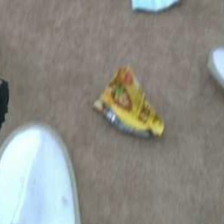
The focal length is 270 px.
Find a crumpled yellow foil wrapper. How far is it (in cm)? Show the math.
Location: (128, 105)
Edge pixels: (108, 121), (146, 98)
Size in pixels = √((146 - 108)² + (121 - 98)²) = 44 px
Real size ≈ 6.5 cm
Distance = focal length · real size / size in pixels = 270 · 6.5 / 44 = 39.9 cm
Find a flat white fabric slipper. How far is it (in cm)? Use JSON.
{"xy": [34, 204], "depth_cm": 32.4}
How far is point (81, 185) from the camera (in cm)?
37.4
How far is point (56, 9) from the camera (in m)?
0.561
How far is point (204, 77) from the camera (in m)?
0.490
